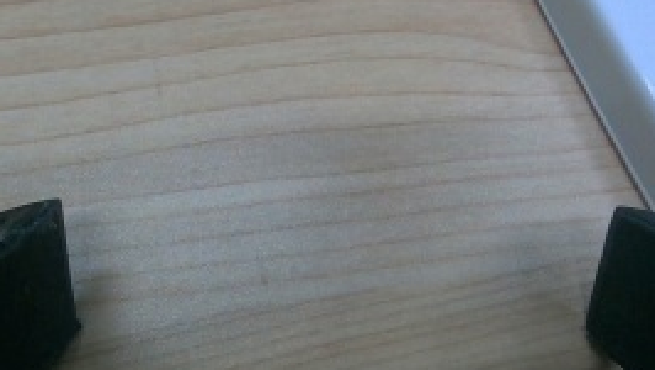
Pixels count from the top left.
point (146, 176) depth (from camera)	4.2 in
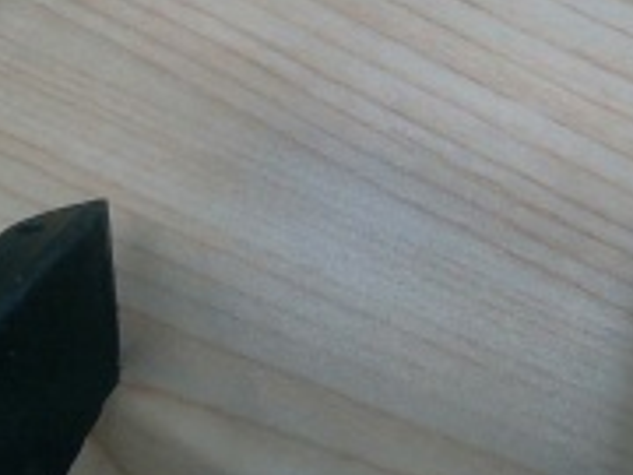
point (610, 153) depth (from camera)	4.5 in
